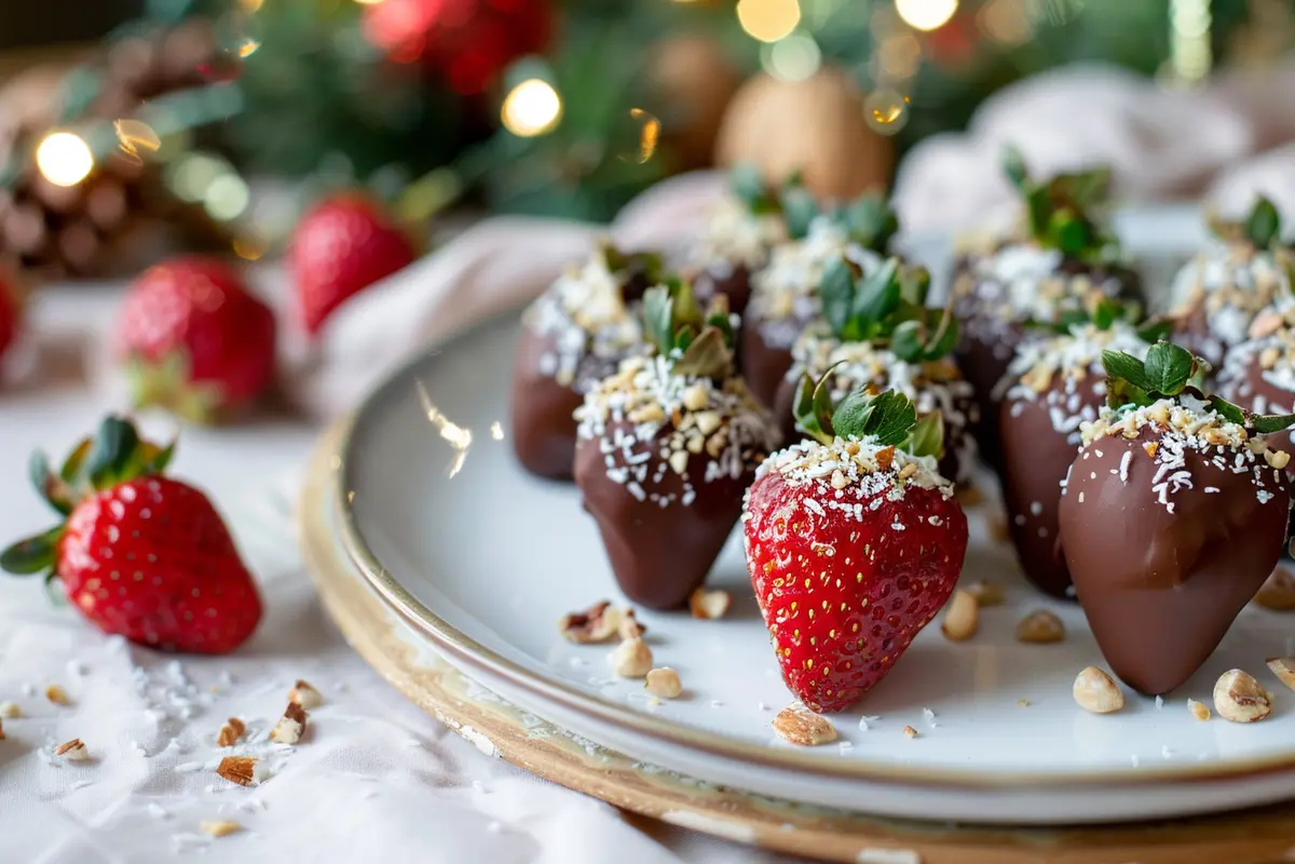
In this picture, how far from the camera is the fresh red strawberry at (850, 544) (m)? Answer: about 0.288 m
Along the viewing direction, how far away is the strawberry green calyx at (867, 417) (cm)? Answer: about 29.8 cm
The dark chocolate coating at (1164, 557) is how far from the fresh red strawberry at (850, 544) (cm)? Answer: about 4.5 cm
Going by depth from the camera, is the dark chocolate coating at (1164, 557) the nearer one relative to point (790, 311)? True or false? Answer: true
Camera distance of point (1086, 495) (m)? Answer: about 0.297 m
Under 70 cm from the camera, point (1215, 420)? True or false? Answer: true
